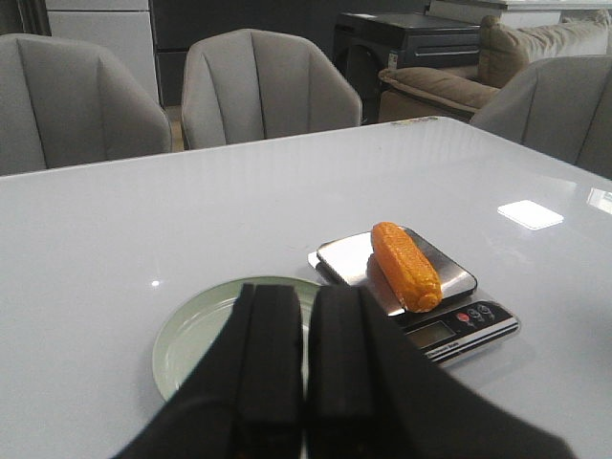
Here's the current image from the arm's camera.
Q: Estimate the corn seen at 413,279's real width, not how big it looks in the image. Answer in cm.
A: 4.3 cm
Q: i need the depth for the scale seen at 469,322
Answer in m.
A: 0.469 m
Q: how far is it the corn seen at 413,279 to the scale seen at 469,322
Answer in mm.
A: 80 mm
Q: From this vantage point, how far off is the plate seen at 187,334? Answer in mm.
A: 450 mm
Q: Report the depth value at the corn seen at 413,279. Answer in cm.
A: 44.5 cm
